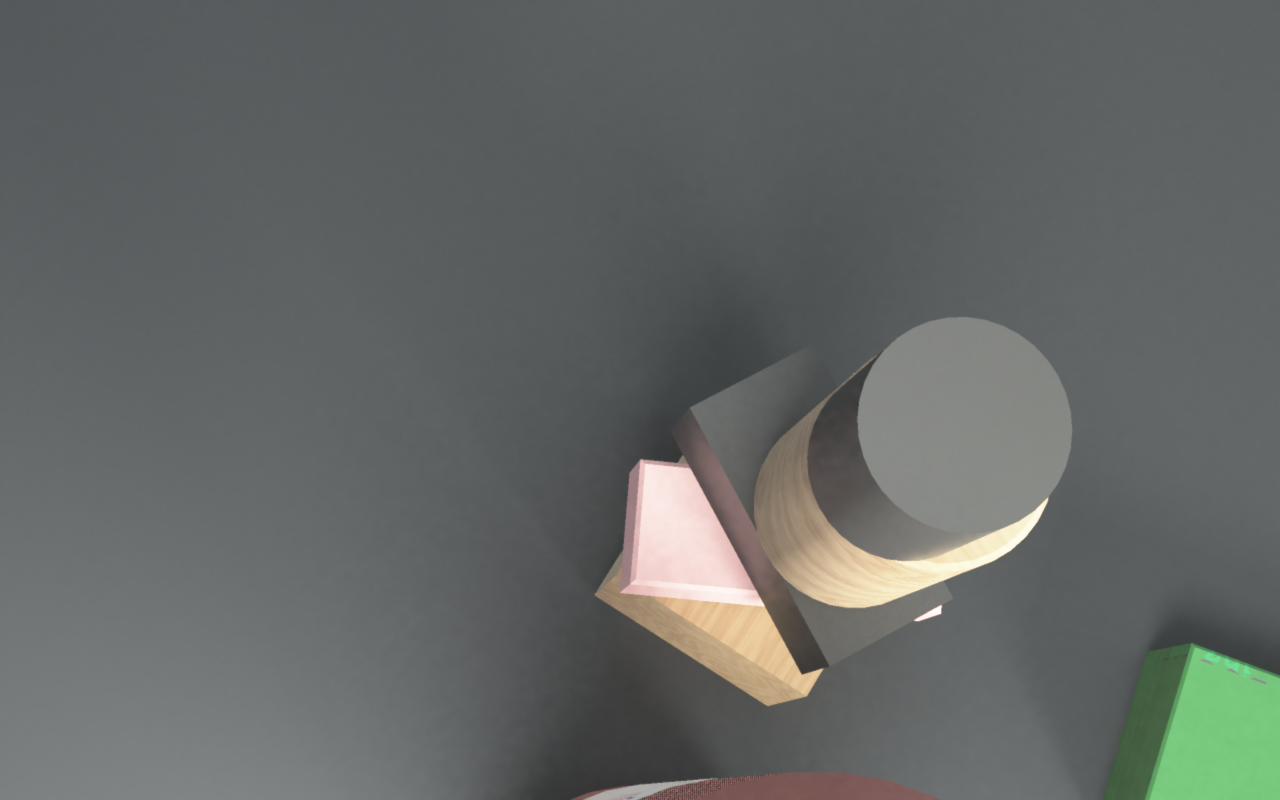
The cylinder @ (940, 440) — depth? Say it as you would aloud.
Thirty-seven centimetres
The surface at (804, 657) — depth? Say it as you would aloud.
Fifty centimetres
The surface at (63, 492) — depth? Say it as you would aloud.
Fifty-seven centimetres
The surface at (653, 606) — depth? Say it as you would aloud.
Fifty-four centimetres
